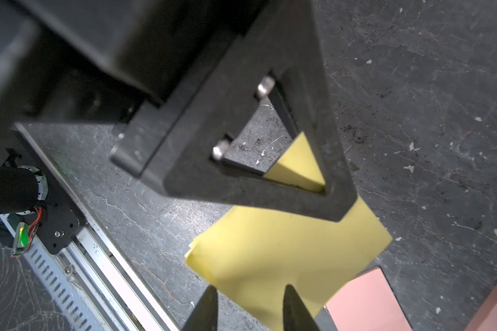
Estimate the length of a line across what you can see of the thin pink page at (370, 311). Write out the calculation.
Physical span ≈ 7.7 cm
Endpoints: (337, 328), (396, 299)
Span in pixels = √((396 − 337)² + (328 − 299)²) = 66 px
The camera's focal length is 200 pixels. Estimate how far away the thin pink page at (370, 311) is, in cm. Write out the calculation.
Depth = focal length × physical span / span in pixels = 200 × 7.7 / 66 = 23.3 cm
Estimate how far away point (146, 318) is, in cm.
28.5
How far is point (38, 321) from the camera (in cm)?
30.8
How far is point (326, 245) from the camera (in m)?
0.097
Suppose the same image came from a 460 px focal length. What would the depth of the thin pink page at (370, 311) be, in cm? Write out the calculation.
Depth = focal length × physical span / span in pixels = 460 × 7.7 / 66 = 53.7 cm
